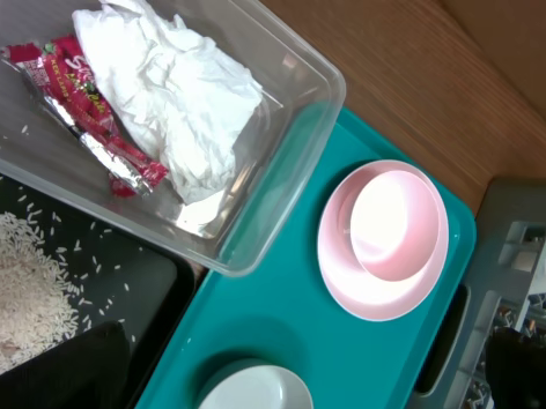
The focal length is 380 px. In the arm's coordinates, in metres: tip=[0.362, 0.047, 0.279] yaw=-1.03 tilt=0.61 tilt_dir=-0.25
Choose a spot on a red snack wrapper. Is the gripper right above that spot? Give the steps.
Red snack wrapper: pixel (54, 65)
Where the gripper would land: (180, 241)
Offset right in the picture ≈ -0.085 m
Offset up in the picture ≈ 0.129 m
Picture right, in the arm's axes = (cos(yaw), sin(yaw)) = (cos(-1.03), sin(-1.03)) = (0.515, -0.857)
Picture up, in the arm's axes = (-sin(yaw), cos(yaw)) = (0.857, 0.515)
Move = offset right * picture right + offset up * picture up = -0.085 * (0.515, -0.857) + 0.129 * (0.857, 0.515) = (0.067, 0.139) m
Goal = tip + move = (0.362, 0.047) + (0.067, 0.139) = (0.429, 0.186) m
Length of the move = sqrt(0.067^2 + 0.139^2) = 0.154 m
Lined up (within 0.02 m)? 0.154 >= 0.02, so no
